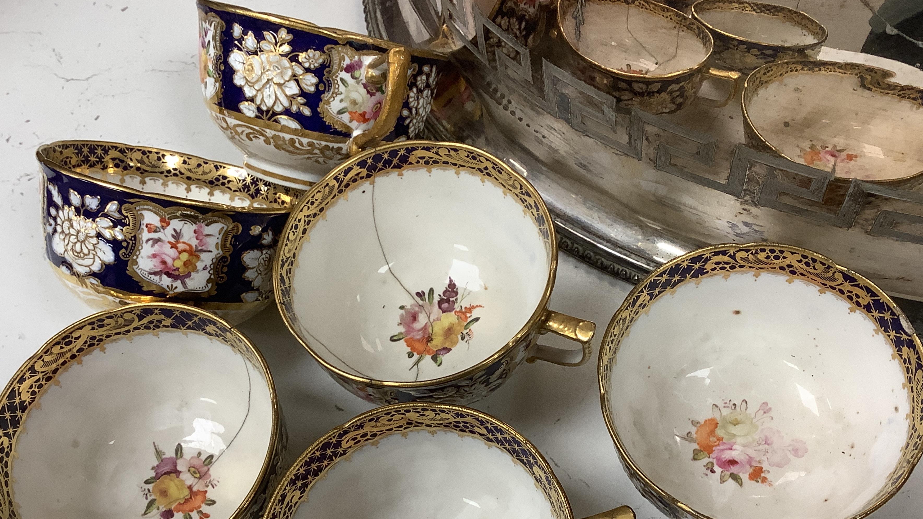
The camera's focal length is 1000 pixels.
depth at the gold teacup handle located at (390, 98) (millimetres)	313
